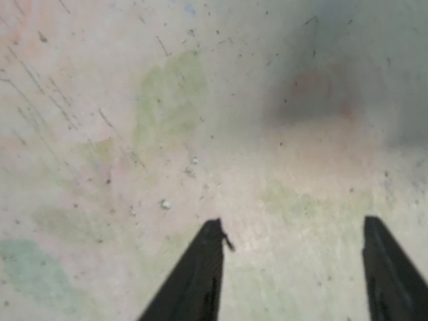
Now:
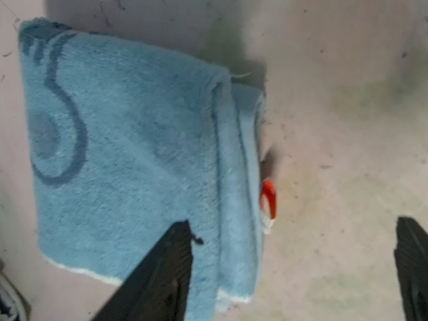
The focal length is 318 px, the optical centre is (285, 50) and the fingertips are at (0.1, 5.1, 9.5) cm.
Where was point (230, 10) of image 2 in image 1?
[211, 52]
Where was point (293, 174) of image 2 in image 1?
[191, 234]
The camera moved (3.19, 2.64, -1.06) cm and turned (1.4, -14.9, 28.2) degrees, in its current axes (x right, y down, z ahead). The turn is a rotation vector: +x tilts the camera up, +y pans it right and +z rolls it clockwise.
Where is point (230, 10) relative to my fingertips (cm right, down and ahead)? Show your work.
In image 1: (211, 52)
Lens distortion: small
With the camera's turn undone = (211, 52) rotated by (-1.4, 14.9, -28.2) degrees = (303, 74)
Parallax in x = 303 - 230 = 73 px
Pixels from centre = 303 - 285 = 18 px
Depth = (focal length * move right - pixels from centre * move ahead) / parallax = (318 * 3.19 - 18 * (-1.06)) / 73 = (1014.42 - (-19.08)) / 73 = 1033.5 / 73 = 14.2 cm
Right of the camera = (x - centre x) * depth / focal length = (230 - 285) * 14.2 / 318 = -2.5 cm
Down from the camera = (y - centre y) * depth / focal length = (10 - 50) * 14.2 / 318 = -1.8 cm
Offset = (right, down, depth) - fingertips = (-2.5, -1.8, 14.2) - (0.1, 5.1, 9.5) = (-2.6, -6.9, 4.7) cm
Would the fingertips close on that exact spot? no
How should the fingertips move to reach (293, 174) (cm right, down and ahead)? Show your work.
In image 1: (191, 234)
Lens distortion: small, but non-square pixels can throw off triangulation
Estimated depth ~ 15.0 cm
Right of the camera ~ 0.4 cm
Down from the camera ~ 5.4 cm
Offset = (right, down, depth) - fingertips = (0.4, 5.4, 15.0) - (0.1, 5.1, 9.5) = (0.3, 0.3, 5.5) cm
Would the fingertips close on that exact spot? no
